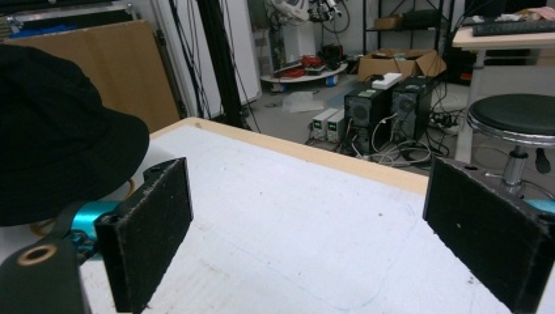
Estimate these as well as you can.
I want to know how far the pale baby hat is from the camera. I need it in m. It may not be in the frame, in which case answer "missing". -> missing
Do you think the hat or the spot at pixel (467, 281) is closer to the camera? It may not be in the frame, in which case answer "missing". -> The hat and the spot at pixel (467, 281) differ in depth, and the closer of them is the spot at pixel (467, 281).
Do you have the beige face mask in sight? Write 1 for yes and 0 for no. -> 0
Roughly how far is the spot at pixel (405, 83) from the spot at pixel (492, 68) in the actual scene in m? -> The real-world distance between the spot at pixel (405, 83) and the spot at pixel (492, 68) is approximately 0.429 metres.
